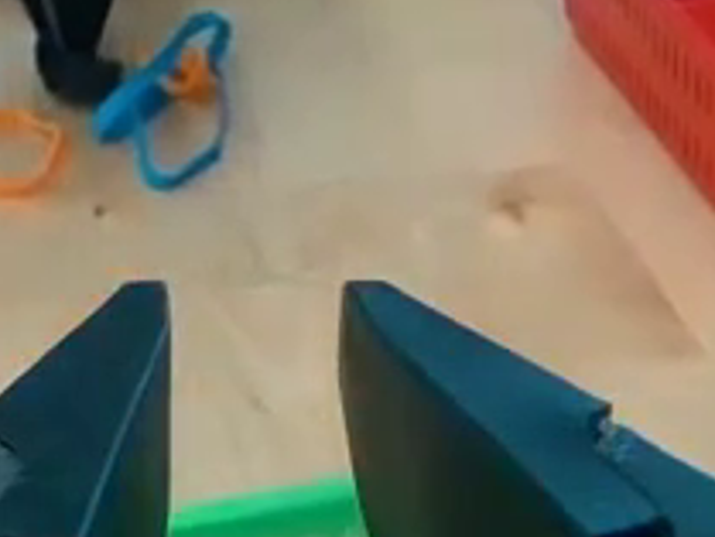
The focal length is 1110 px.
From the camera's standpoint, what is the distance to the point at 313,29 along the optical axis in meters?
0.441

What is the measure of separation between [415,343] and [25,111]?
330 millimetres

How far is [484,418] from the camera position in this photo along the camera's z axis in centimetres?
8.0

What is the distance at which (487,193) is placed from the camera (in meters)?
0.360

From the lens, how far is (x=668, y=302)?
32.2 centimetres

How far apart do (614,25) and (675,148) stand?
0.050 meters

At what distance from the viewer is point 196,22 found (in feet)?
1.333

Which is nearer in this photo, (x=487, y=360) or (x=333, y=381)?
(x=487, y=360)

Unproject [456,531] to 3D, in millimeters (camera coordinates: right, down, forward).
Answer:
(7, 19, 85)

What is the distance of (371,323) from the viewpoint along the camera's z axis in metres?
0.102

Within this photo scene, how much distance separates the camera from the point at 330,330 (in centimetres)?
31.3

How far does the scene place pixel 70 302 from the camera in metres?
0.320

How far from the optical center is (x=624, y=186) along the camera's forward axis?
36.1cm

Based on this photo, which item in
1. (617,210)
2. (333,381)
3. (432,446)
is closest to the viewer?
(432,446)

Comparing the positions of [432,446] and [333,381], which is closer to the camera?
[432,446]

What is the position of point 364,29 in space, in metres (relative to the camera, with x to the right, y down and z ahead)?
(0.002, -0.095, 0.440)

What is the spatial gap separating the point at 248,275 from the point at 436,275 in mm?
54

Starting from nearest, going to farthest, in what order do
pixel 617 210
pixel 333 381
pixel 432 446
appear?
pixel 432 446 → pixel 333 381 → pixel 617 210

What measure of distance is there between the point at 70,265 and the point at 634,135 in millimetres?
189

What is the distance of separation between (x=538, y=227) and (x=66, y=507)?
293mm

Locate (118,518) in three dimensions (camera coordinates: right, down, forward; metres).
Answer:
(-0.015, 0.015, 0.069)

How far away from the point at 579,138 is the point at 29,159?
18.6 cm
